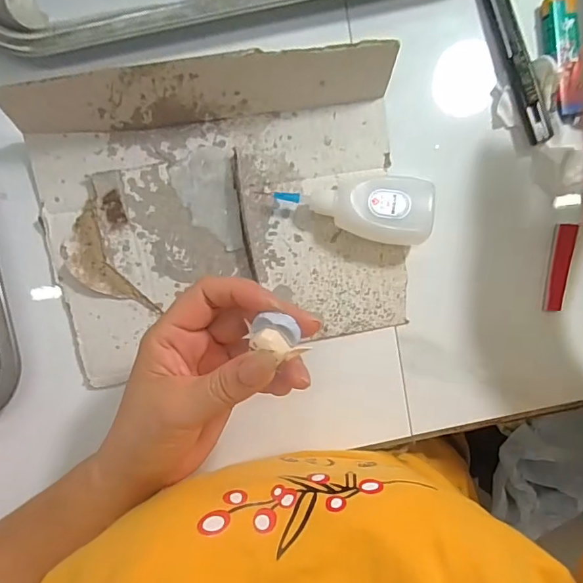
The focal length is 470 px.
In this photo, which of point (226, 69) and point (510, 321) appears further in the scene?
point (510, 321)

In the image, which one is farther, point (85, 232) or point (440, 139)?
point (440, 139)

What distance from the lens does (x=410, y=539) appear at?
20.7cm

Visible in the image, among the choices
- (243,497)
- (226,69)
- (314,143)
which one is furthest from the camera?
(314,143)

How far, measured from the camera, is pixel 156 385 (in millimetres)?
237

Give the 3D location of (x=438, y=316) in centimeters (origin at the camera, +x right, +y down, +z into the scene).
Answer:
(10.9, 2.1, 35.0)

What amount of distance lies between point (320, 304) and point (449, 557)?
0.185 m

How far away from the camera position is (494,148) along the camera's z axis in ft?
1.183

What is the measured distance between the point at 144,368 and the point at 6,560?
160 millimetres

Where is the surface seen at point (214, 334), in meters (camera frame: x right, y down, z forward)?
(-0.043, 0.025, 0.263)

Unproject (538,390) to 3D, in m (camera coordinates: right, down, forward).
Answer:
(0.191, 0.078, 0.356)

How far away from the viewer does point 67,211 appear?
1.063ft

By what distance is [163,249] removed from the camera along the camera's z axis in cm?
32.7

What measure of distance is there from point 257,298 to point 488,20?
0.273 meters

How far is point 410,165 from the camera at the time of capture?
365 mm

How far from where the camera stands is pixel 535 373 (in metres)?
0.357

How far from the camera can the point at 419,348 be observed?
34.8 cm

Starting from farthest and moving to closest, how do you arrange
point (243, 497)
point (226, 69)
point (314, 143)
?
point (314, 143)
point (226, 69)
point (243, 497)

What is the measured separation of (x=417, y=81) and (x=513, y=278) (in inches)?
6.21

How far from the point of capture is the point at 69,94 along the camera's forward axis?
0.293 m

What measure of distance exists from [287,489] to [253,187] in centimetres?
20.4

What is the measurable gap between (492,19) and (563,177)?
119 millimetres
